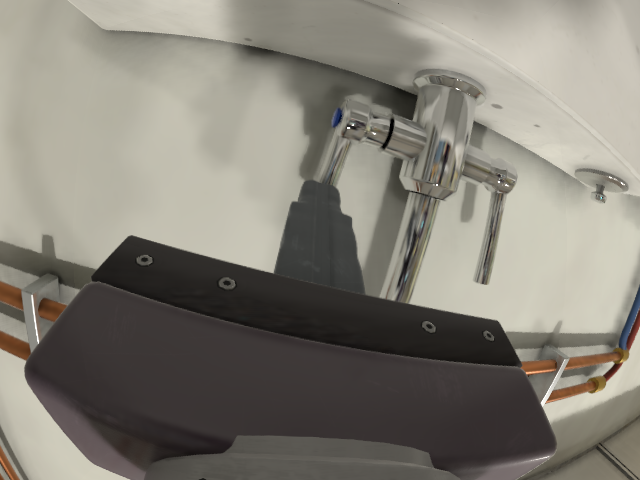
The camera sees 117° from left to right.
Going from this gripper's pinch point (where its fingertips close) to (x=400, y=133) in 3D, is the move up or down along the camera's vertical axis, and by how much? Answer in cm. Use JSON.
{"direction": "up", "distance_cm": 4.2}

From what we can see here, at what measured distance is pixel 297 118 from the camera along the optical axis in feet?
0.755

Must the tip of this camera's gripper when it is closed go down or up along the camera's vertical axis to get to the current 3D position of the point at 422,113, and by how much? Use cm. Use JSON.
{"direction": "up", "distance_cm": 6.0}

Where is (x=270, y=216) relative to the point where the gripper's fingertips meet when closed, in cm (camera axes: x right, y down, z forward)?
(-3.7, 0.4, 6.0)

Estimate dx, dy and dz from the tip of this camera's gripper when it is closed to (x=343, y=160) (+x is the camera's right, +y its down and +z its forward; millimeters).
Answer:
(16, -25, 2)

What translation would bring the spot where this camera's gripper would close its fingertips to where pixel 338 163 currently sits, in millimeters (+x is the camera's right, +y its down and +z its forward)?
(13, -23, 1)

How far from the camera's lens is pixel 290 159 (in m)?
0.237

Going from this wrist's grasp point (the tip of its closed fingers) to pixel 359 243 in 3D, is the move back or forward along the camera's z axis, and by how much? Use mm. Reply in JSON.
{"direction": "forward", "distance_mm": 79}

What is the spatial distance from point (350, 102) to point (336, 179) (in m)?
0.048

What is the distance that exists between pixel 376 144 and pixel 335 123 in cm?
2.9

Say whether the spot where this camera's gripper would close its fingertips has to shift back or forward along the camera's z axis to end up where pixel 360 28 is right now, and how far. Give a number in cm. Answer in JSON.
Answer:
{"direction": "back", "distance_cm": 3.7}

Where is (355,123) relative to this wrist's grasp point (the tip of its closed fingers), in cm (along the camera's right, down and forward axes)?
(2.3, -4.5, -1.0)

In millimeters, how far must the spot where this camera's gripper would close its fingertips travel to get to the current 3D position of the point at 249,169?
78

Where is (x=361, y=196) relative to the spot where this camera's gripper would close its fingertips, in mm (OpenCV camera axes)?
(36, -13, 69)

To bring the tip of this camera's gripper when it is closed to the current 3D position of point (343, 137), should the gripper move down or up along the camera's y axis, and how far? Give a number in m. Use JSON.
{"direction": "up", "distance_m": 0.038}

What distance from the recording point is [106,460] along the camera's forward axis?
4.6 cm

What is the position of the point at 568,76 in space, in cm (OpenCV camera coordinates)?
(15.7, -10.3, 13.5)

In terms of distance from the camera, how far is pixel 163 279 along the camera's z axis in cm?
6.2

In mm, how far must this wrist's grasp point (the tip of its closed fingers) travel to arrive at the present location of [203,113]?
119

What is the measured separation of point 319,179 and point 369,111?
5.2 centimetres
